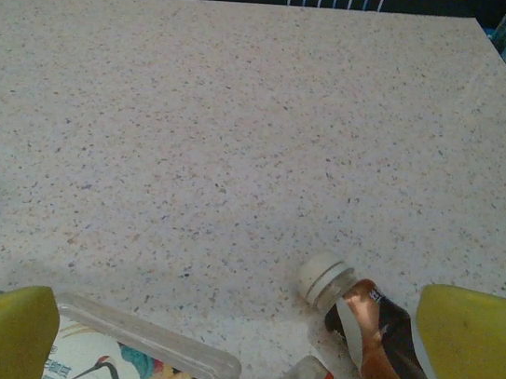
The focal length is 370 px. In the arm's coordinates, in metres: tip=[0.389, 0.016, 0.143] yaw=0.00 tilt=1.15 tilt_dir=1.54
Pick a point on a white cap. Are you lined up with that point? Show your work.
White cap: pixel (319, 272)
Going straight down, the gripper lands at: (226, 367)
Offset right in the picture ≈ 0.053 m
Offset up in the picture ≈ 0.052 m
Picture right, in the arm's axes = (cos(yaw), sin(yaw)) = (cos(0.00), sin(0.00)) = (1.000, 0.000)
Picture up, in the arm's axes = (-sin(yaw), cos(yaw)) = (0.000, 1.000)
Move = offset right × picture right + offset up × picture up = 0.053 × (1.000, 0.000) + 0.052 × (0.000, 1.000) = (0.053, 0.052) m
Target = tip + move = (0.389, 0.016) + (0.053, 0.052) = (0.442, 0.068) m
Distance to move = √(0.053² + 0.052²) = 0.074 m
Lined up (within 0.02 m)? 0.074 ≥ 0.02, so no
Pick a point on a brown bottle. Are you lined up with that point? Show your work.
Brown bottle: pixel (375, 327)
Going straight down, the gripper lands at: (226, 367)
Offset right in the picture ≈ 0.074 m
Offset up in the picture ≈ 0.020 m
Picture right, in the arm's axes = (cos(yaw), sin(yaw)) = (cos(0.00), sin(0.00)) = (1.000, 0.000)
Picture up, in the arm's axes = (-sin(yaw), cos(yaw)) = (0.000, 1.000)
Move = offset right × picture right + offset up × picture up = 0.074 × (1.000, 0.000) + 0.020 × (0.000, 1.000) = (0.074, 0.020) m
Target = tip + move = (0.389, 0.016) + (0.074, 0.020) = (0.463, 0.036) m
Distance to move = √(0.074² + 0.020²) = 0.077 m
Lined up (within 0.02 m)? 0.077 ≥ 0.02, so no
